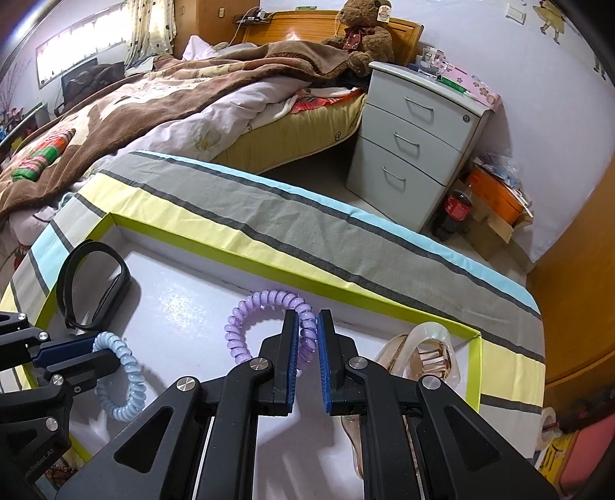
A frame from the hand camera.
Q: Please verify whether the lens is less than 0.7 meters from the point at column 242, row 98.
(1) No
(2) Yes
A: 2
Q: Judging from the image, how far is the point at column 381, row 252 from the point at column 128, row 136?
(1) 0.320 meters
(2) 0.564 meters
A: 2
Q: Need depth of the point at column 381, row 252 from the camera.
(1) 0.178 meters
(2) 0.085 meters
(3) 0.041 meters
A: 1
